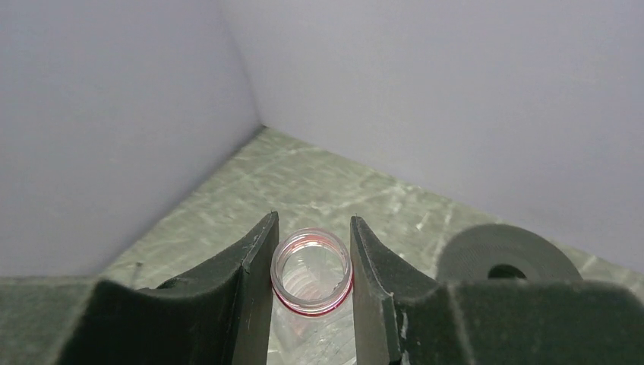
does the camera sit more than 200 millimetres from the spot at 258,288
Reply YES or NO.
NO
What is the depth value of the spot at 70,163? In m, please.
That's 0.589 metres.
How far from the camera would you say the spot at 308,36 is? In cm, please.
62.6 centimetres or so.
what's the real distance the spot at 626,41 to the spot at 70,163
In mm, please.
Estimated: 832 millimetres.
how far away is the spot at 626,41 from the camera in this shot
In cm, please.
Approximately 35.2 centimetres.
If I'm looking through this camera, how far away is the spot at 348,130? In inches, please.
28.9 inches, roughly.
